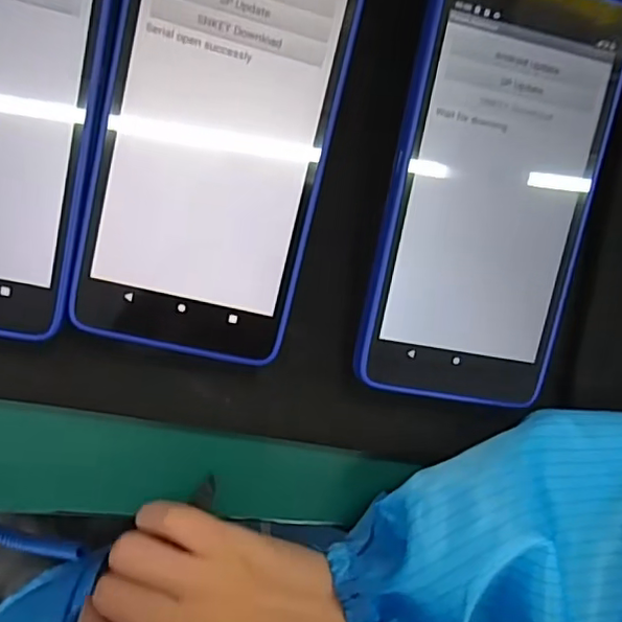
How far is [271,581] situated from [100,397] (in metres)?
0.100

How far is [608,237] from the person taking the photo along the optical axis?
0.273 m

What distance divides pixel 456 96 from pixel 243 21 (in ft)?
0.270

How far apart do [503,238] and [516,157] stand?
1.25 inches

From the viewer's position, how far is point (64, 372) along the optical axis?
240 millimetres

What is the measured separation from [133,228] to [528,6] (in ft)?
0.548

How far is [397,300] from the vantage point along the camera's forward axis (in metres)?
0.240

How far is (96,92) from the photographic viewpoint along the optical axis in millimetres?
209

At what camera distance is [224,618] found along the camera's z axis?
8.69 inches

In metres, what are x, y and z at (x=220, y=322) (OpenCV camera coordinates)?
(-0.035, 0.005, 0.230)

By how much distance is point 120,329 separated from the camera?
0.735ft

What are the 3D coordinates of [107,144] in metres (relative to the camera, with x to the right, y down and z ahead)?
(-0.072, -0.058, 0.213)

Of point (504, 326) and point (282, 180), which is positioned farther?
point (504, 326)

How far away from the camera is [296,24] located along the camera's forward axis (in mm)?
217

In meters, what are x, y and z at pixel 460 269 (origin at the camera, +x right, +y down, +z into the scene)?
(0.060, -0.017, 0.245)

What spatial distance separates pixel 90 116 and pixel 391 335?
0.137 metres

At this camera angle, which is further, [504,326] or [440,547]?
[504,326]

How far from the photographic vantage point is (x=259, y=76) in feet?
0.717

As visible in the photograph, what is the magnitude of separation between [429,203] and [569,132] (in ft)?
0.202

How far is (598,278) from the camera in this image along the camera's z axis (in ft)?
0.889

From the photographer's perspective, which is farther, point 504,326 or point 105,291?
point 504,326
